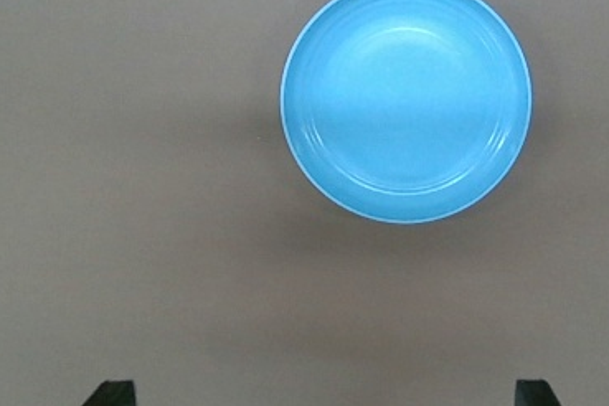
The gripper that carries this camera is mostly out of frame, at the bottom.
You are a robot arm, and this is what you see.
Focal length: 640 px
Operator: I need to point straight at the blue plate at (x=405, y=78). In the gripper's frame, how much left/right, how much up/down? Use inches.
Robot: 1.6 inches to the right; 3.6 inches up
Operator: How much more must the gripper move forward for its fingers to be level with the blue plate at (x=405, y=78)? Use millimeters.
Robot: 362 millimeters
